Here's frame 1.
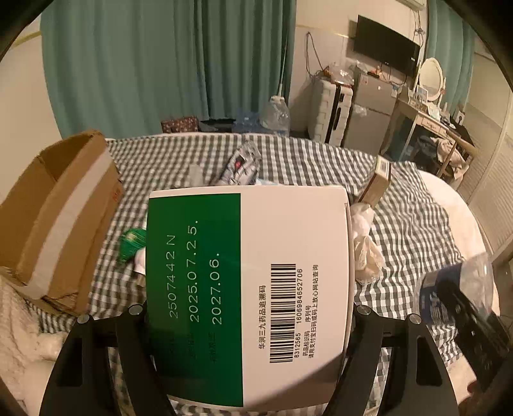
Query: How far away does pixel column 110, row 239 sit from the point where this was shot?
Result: 27.6 cm.
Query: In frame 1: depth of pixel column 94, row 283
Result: 22.4 cm.
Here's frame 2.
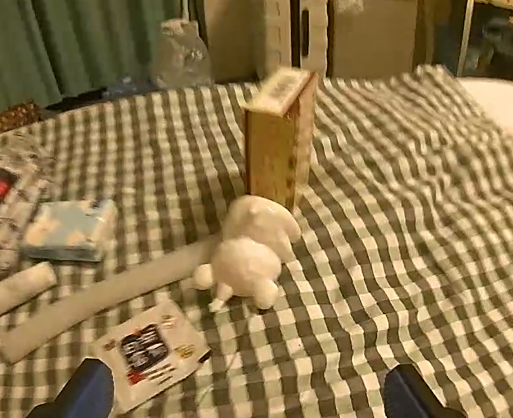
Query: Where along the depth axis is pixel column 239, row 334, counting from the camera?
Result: 22.6 cm.
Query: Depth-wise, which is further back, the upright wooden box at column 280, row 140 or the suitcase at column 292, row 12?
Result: The suitcase.
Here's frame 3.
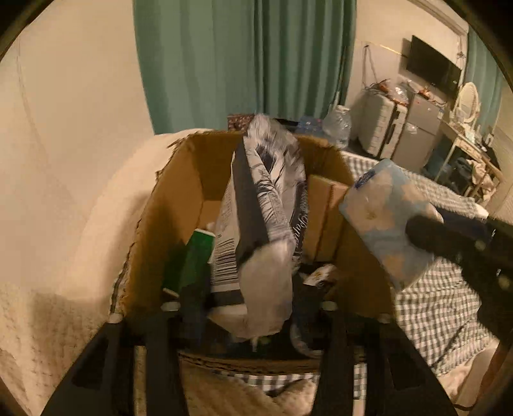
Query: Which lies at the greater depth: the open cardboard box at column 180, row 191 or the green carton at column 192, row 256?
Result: The open cardboard box.
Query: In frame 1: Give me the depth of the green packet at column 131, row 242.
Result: 23.5 cm.
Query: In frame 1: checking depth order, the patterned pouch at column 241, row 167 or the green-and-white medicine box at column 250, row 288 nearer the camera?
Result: The green-and-white medicine box.
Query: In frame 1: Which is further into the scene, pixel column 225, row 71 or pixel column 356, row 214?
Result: Pixel column 225, row 71.
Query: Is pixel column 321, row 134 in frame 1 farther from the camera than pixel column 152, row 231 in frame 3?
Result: Yes.
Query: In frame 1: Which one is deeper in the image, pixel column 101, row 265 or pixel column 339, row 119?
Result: Pixel column 339, row 119.
